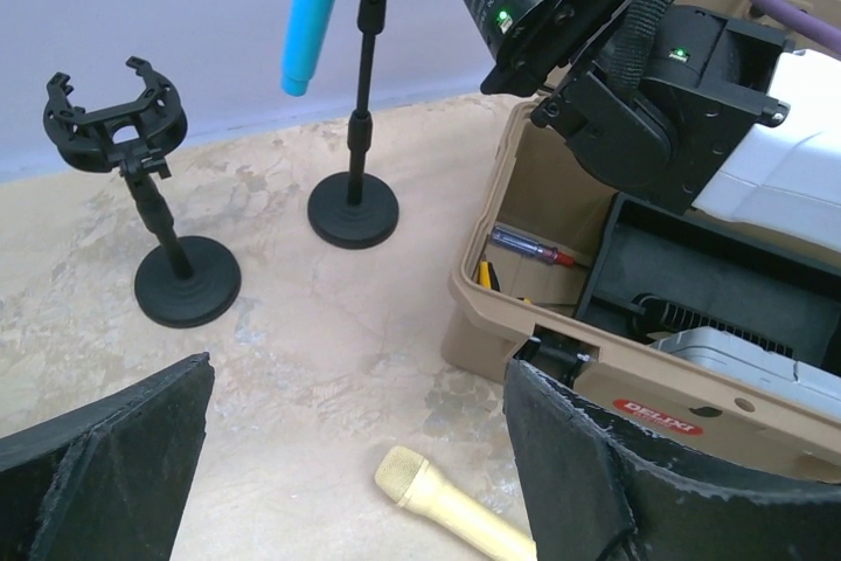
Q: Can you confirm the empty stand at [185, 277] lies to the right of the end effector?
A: no
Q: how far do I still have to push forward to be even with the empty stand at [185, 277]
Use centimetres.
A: 27.6
